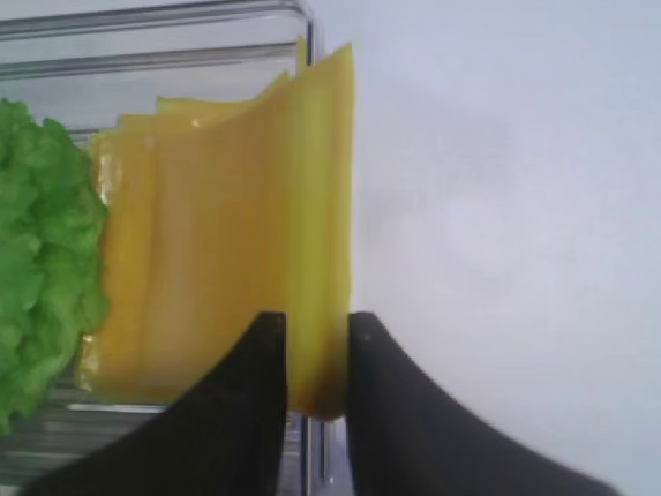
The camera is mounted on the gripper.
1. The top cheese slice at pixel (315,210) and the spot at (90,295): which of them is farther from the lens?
the spot at (90,295)
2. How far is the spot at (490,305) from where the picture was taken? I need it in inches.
7.7 in
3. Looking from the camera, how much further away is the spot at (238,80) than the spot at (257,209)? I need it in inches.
2.2 in
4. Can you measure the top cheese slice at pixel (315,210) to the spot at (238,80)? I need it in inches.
4.0 in
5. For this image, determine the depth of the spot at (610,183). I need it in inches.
7.7 in
